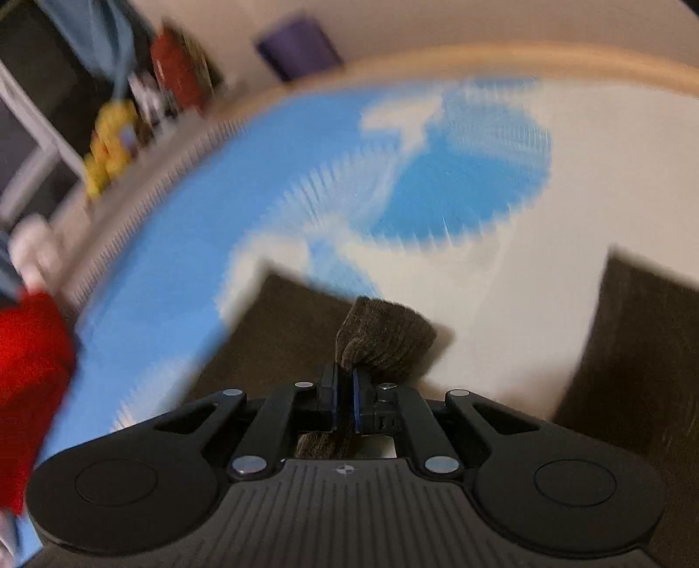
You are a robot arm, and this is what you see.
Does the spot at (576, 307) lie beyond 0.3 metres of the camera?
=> No.
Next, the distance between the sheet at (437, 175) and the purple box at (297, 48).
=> About 0.853 metres.
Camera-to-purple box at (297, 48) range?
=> About 0.805 metres.
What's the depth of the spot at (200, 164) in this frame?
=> About 0.902 metres.
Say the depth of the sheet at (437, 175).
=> About 0.312 metres.
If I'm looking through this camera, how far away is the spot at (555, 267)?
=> About 0.196 metres.
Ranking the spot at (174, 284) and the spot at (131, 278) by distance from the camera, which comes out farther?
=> The spot at (131, 278).
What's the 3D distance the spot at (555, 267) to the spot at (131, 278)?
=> About 0.789 metres.
